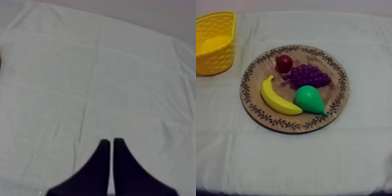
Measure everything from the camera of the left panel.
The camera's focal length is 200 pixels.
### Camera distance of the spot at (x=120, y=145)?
94 mm

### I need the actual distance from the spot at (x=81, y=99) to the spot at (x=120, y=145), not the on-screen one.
266 mm

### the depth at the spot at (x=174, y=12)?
541 mm

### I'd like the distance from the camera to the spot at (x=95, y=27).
538 mm

